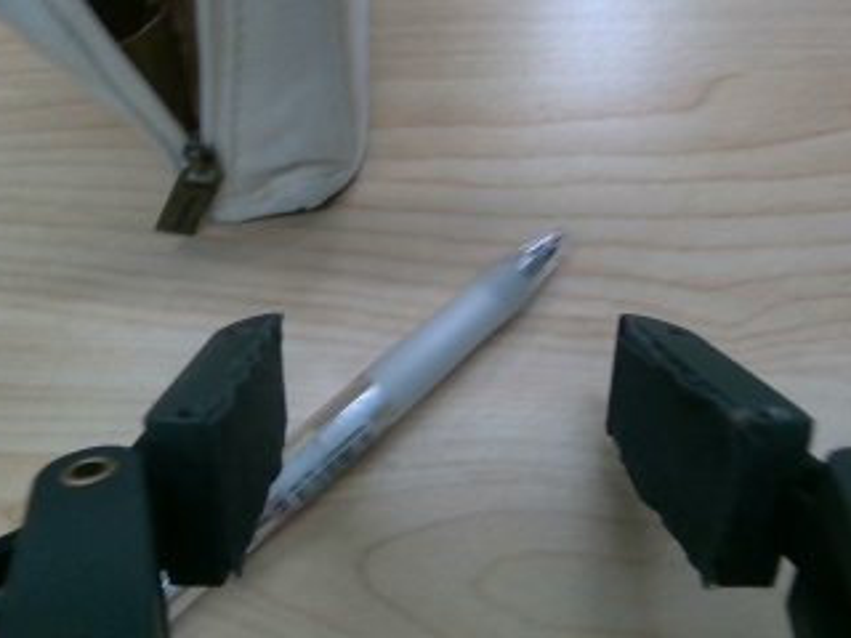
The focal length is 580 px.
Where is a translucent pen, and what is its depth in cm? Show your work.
Location: (424, 354)
Opposite edges: (376, 361), (413, 402)
Span in pixels = sqrt((413 - 376)**2 + (402 - 361)**2) = 55 px
True span ~ 1.1 cm
Distance = focal length * true span / span in pixels = 580 * 1.1 / 55 = 11.6 cm
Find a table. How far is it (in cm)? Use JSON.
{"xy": [772, 160], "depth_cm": 13.5}
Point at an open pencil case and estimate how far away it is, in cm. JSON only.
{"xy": [277, 120], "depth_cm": 12.1}
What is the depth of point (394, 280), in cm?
13.4
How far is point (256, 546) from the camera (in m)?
0.108
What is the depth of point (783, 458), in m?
0.063
